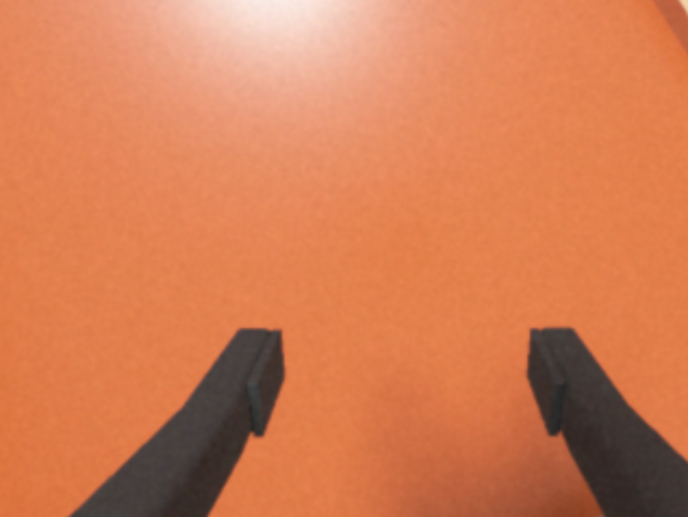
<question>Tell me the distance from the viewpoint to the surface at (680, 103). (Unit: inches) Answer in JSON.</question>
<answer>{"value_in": 9.2}</answer>
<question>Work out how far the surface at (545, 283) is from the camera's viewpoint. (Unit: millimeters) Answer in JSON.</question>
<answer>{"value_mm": 255}</answer>
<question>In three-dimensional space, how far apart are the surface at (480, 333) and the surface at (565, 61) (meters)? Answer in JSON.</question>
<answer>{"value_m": 0.134}</answer>
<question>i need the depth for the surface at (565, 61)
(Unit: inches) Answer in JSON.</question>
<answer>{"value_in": 9.3}</answer>
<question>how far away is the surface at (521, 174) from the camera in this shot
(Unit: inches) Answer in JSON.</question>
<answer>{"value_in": 9.7}</answer>
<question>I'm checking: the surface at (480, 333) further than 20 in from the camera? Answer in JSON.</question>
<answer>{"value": false}</answer>
